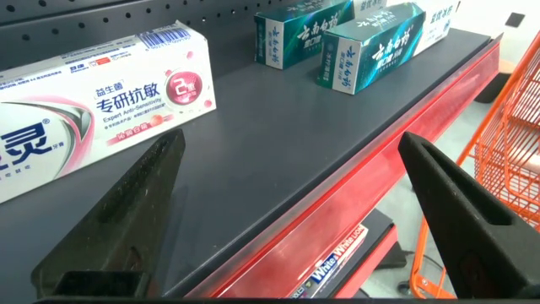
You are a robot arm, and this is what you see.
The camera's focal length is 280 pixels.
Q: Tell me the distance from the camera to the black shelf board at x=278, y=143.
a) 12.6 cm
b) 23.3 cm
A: b
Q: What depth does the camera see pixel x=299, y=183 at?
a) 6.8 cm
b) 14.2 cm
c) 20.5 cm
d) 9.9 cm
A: c
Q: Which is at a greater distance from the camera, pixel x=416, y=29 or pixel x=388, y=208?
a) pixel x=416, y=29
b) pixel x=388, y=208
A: b
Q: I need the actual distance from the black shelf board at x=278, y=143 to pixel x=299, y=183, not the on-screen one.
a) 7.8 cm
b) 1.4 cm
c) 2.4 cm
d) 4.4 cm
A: d
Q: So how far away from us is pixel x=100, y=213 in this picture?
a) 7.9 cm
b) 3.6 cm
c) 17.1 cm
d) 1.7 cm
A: a
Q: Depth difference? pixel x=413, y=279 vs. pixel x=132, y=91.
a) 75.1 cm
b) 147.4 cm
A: a
